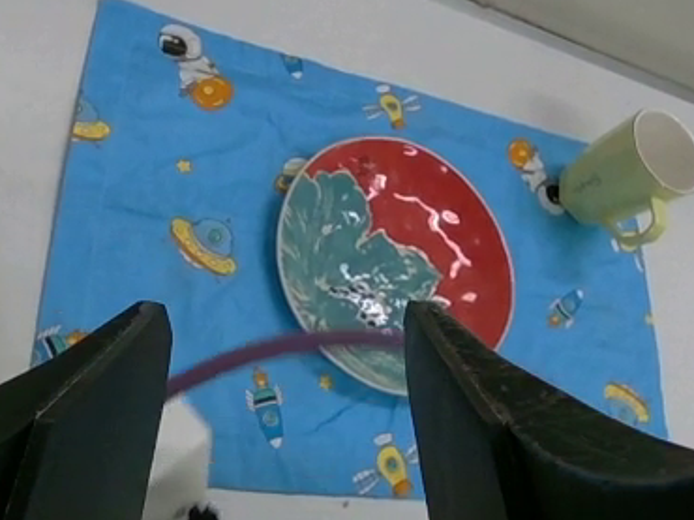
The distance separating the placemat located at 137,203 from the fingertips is 41 centimeters.
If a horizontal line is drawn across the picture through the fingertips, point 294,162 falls above it.
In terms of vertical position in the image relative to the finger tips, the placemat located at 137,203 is further up.
